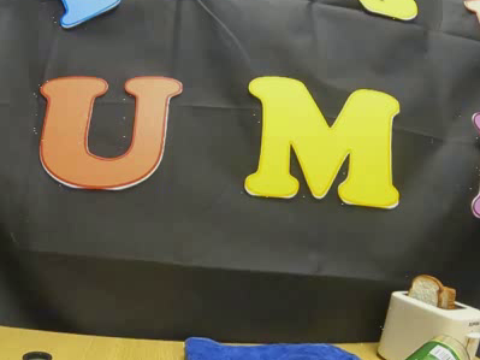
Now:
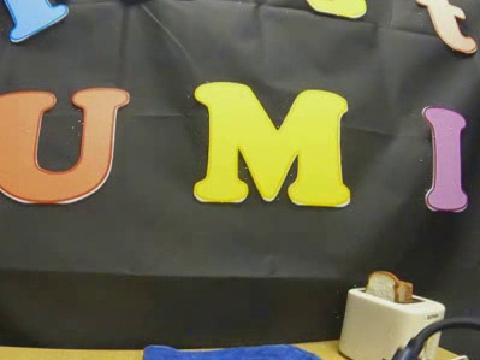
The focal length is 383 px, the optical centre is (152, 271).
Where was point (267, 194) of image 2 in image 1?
[317, 191]
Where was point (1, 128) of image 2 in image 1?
[52, 112]
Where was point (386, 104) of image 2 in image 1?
[437, 107]
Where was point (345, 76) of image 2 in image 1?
[398, 77]
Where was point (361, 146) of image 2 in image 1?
[411, 148]
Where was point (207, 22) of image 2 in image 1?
[261, 16]
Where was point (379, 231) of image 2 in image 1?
[425, 235]
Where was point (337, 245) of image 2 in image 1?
[383, 246]
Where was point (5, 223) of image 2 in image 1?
[52, 207]
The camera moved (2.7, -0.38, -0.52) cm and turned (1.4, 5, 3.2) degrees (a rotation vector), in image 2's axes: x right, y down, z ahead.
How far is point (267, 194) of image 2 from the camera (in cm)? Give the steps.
In image 1: (317, 191)
Lens distortion: too large to triangulate
Estimated depth ≈ 75.6 cm
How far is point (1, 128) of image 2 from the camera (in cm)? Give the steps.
In image 1: (52, 112)
Lens distortion: too large to triangulate
Estimated depth ≈ 77.0 cm
